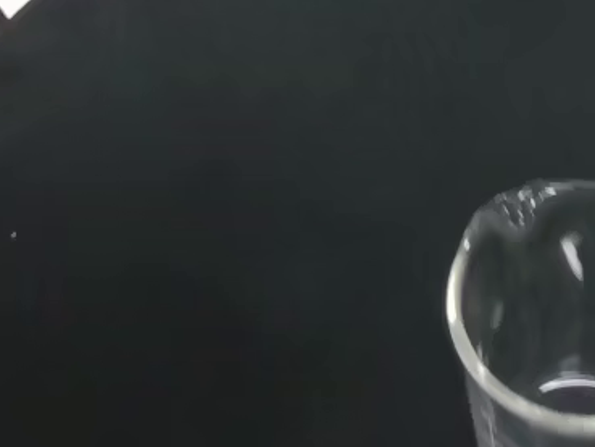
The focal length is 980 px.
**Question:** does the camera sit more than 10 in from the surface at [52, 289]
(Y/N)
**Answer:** Y.

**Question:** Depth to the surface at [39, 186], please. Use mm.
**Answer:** Maybe 426 mm.

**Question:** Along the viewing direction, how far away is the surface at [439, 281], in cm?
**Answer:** It's about 35.4 cm away.

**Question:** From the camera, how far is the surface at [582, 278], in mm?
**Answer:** I'd say 270 mm.

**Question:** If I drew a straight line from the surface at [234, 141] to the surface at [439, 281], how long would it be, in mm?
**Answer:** approx 115 mm

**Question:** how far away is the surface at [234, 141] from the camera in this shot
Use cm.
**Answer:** Estimated at 41.8 cm.

